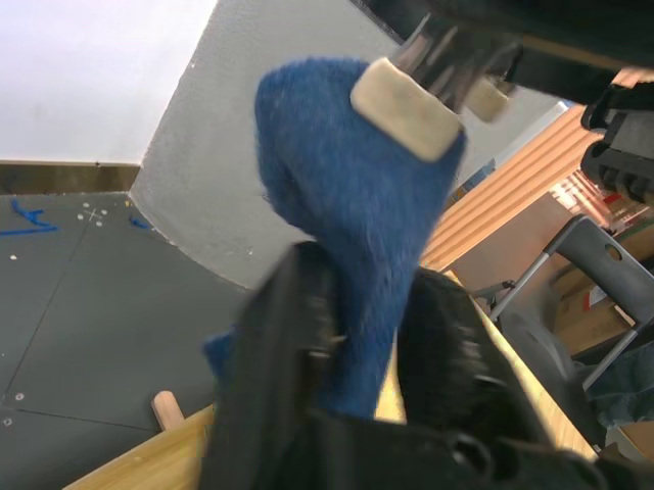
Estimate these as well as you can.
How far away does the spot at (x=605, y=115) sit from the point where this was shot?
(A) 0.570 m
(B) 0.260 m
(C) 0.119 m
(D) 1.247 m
(C)
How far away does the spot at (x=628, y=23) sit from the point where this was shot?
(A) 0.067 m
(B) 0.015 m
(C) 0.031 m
(A)
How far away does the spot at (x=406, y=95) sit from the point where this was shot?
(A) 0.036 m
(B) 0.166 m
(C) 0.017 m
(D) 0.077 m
(D)
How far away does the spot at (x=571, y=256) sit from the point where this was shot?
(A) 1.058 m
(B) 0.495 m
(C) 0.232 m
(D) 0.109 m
(A)
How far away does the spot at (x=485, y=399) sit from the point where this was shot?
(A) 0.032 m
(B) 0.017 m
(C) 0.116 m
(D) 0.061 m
(D)
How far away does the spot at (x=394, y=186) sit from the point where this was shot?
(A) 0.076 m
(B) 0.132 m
(A)
